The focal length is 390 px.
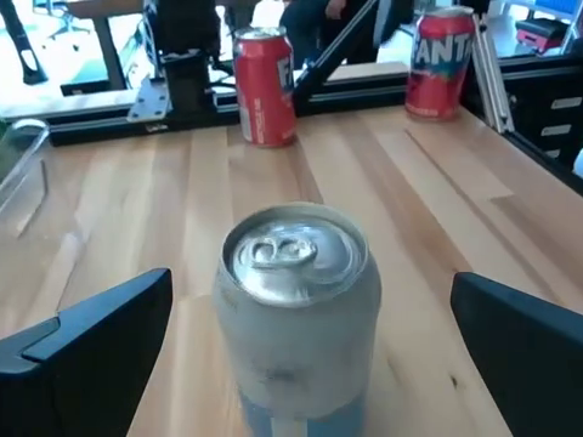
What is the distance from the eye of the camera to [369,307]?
138 millimetres

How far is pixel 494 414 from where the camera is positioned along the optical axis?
0.213m

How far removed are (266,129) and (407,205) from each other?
181mm

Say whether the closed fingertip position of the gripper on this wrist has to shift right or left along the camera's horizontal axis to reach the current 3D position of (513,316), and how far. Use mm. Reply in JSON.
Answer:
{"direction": "right", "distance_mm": 40}

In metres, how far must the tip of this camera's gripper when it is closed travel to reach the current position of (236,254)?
0.042

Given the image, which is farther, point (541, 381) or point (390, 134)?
point (390, 134)

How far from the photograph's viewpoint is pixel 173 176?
423 mm

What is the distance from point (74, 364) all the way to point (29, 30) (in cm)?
427.0

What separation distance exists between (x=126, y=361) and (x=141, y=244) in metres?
0.273

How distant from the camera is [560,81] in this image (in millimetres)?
549

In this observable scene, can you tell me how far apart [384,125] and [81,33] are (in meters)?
4.230

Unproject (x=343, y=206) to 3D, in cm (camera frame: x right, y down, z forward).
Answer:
(4.7, -1.1, 36.5)

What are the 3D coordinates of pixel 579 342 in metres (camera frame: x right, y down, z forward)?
(0.049, 0.021, 0.068)

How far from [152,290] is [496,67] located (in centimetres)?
51.7

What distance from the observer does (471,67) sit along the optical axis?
0.501 meters

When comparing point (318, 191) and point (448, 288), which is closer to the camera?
point (448, 288)

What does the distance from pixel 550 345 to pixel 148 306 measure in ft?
0.271

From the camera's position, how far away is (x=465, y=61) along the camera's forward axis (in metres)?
0.459

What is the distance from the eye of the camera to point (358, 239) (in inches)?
5.73

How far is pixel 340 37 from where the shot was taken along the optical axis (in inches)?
19.48

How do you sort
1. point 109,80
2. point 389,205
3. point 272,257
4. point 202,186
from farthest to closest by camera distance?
point 109,80 → point 202,186 → point 389,205 → point 272,257

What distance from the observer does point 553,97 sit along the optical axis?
1.838 feet

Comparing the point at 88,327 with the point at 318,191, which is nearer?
the point at 88,327

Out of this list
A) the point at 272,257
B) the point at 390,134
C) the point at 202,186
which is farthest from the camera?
the point at 390,134

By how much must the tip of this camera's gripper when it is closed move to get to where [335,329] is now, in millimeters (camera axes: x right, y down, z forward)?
(8, 17, 20)

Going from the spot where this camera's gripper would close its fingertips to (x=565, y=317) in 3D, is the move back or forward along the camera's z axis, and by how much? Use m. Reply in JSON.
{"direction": "back", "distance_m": 0.032}

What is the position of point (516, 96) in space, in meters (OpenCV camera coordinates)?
(0.308, -0.167, 0.548)
